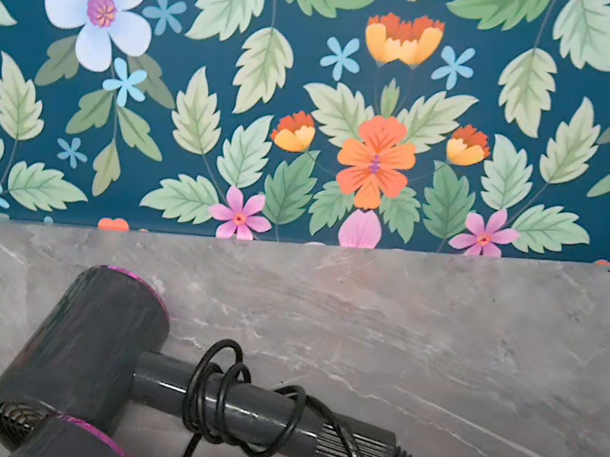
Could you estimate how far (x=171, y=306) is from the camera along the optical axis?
0.44 metres

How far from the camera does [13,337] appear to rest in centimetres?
38.1

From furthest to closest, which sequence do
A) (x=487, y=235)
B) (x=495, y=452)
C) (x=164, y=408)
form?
(x=487, y=235) > (x=495, y=452) > (x=164, y=408)

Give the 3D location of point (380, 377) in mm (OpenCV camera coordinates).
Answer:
(54, 107, 407)

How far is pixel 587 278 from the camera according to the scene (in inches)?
21.80

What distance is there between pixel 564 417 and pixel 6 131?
20.50 inches

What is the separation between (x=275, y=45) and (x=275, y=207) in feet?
0.46

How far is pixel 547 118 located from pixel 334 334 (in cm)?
26.5

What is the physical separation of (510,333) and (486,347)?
32mm

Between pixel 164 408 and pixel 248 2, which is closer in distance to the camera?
pixel 164 408

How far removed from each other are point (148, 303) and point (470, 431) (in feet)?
0.78

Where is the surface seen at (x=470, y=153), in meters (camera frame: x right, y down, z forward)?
(0.146, -0.060, 0.535)

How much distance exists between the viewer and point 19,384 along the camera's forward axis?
27.4 centimetres

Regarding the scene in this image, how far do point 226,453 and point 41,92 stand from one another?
0.35 m

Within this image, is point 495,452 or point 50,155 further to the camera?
point 50,155

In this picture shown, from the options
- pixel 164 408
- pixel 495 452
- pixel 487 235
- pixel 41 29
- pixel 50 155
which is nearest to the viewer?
pixel 164 408

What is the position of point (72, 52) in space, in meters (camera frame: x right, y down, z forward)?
(-0.203, -0.139, 0.470)

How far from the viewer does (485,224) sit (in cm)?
56.9

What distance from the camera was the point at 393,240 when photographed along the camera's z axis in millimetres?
571

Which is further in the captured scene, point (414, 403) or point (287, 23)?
point (287, 23)

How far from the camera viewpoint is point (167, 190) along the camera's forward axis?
1.743 feet

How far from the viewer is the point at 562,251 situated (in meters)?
0.59

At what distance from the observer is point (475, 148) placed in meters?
0.53
